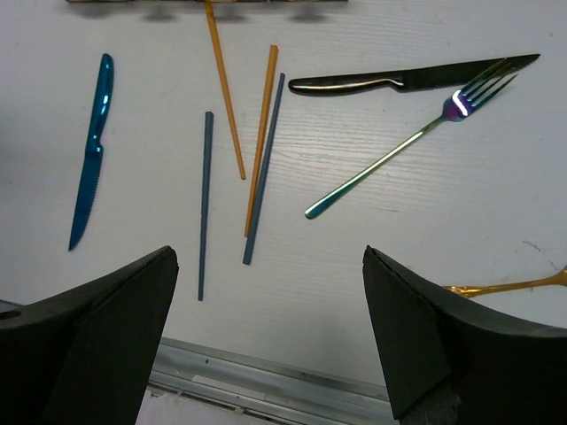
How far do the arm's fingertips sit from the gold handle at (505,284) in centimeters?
24.3
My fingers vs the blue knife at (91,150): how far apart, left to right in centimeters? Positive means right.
-20.3
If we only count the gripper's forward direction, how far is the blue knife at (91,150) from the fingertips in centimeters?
20.8
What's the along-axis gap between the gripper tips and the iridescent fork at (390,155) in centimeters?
16.0
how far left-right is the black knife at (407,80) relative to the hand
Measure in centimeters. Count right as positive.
11.8
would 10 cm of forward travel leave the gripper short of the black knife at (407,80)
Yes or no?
yes
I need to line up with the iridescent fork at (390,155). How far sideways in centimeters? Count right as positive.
10.1
